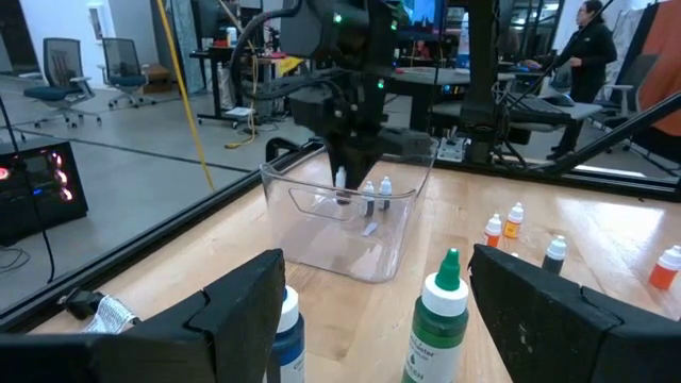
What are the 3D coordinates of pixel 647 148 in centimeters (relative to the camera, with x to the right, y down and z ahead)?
(258.8, -39.9, 289.9)

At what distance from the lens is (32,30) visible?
396.5cm

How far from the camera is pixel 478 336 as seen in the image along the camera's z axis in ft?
1.022

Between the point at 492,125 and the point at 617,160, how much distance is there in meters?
3.048

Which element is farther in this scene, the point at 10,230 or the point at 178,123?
the point at 178,123

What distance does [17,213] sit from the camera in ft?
6.192

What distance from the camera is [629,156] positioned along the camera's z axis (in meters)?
3.028

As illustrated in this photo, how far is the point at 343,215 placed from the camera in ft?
1.107

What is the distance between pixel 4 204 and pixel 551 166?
2516 mm

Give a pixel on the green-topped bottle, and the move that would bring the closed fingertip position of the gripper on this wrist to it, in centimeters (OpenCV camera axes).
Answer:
(442,313), offset (5.0, 5.3, 10.0)

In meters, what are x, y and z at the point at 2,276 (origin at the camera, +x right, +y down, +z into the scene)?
(-1.619, 0.384, 1.623)

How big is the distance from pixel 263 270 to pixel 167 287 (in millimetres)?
316

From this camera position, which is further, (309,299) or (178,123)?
(178,123)

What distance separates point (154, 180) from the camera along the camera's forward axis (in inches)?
100.95

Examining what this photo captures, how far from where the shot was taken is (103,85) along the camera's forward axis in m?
4.325

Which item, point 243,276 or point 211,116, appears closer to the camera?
point 243,276

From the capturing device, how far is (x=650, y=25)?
3.338 meters

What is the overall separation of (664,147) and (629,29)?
1527mm
